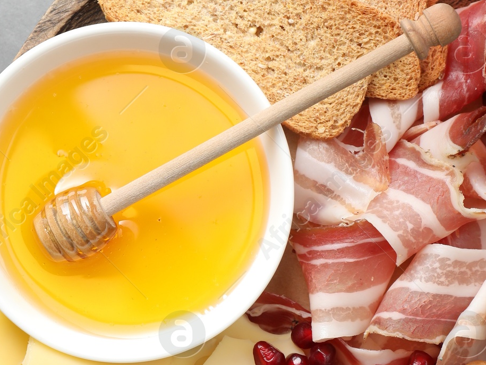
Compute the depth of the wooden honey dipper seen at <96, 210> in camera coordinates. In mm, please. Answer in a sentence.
It's about 378 millimeters away.

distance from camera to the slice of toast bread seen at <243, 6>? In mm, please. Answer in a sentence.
The camera is 422 millimeters from the slice of toast bread seen at <243, 6>.

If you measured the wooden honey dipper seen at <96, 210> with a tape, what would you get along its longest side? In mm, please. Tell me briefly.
Somewhere around 148 millimeters.

